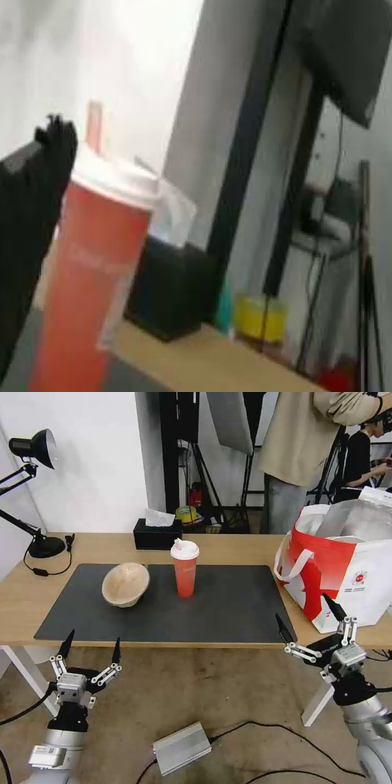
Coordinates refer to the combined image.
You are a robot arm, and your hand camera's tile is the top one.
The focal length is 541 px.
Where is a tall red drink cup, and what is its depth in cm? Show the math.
Location: (82, 296)
Opposite edges: (47, 286), (123, 309)
Span in pixels = √((123 − 47)² + (309 − 286)²) = 79 px
Actual span ≈ 6.6 cm
Distance = focal length × actual span / span in pixels = 541 × 6.6 / 79 = 45.2 cm
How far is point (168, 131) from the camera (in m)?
0.96
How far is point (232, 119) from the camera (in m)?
1.19
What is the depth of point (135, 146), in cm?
98.1
